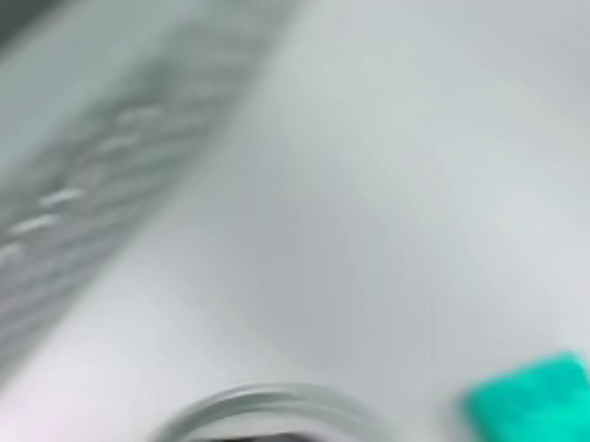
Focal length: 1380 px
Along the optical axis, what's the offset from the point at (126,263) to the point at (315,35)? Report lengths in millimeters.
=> 51 mm
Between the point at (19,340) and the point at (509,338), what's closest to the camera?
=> the point at (19,340)
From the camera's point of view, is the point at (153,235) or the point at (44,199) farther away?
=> the point at (153,235)
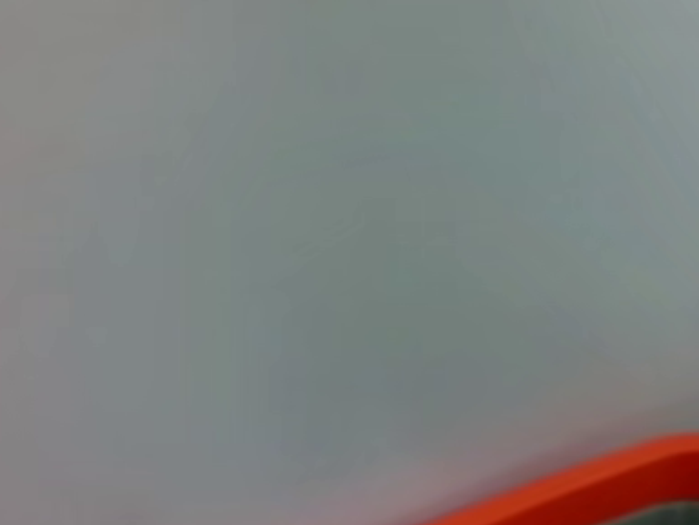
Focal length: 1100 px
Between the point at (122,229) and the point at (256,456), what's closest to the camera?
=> the point at (122,229)
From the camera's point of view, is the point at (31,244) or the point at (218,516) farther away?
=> the point at (218,516)
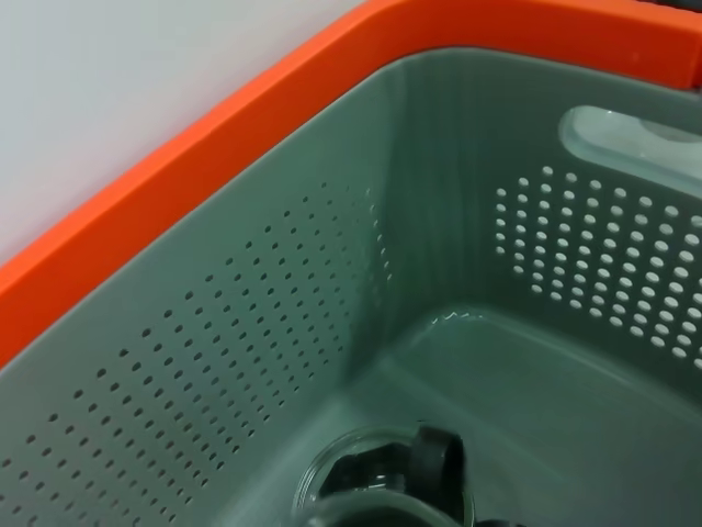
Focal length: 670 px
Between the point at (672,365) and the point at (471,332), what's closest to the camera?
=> the point at (672,365)
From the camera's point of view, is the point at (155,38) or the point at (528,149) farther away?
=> the point at (528,149)
